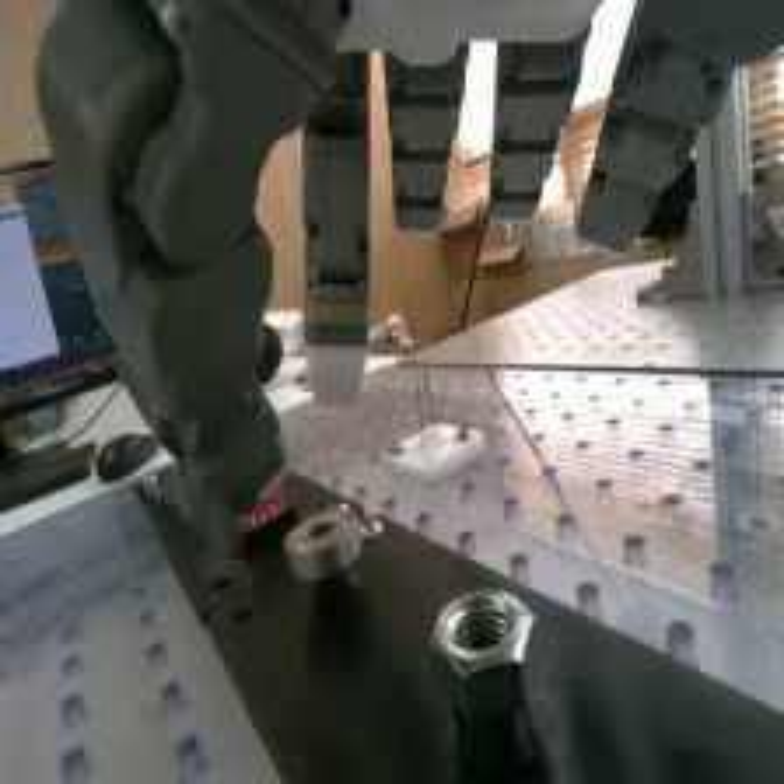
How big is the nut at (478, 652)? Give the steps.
Actual size ≈ 1.7 cm
Edges: (431, 646), (521, 658)
Size in the image = √((521 − 431)² + (658 − 646)²) = 91 px
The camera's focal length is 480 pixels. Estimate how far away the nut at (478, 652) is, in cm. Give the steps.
Depth = focal length × actual size ÷ size in the image = 480 × 1.7 ÷ 91 = 9.0 cm
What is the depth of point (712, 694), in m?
0.09
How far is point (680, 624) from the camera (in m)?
0.11
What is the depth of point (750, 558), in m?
0.13
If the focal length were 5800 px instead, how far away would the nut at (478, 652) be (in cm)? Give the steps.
Depth = focal length × actual size ÷ size in the image = 5800 × 1.7 ÷ 91 = 108.4 cm
